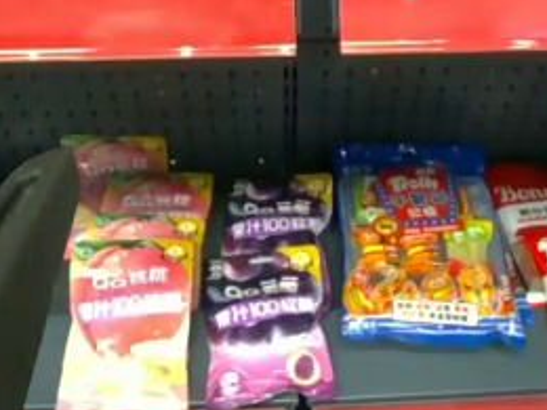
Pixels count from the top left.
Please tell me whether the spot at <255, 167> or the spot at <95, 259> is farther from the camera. The spot at <255, 167>.
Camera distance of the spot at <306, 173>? 76.9 cm.
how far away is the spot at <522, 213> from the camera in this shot 69.1 cm.
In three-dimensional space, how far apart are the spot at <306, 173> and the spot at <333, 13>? 49.0 cm.
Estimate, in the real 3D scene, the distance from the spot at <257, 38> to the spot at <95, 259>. 41.5 cm.
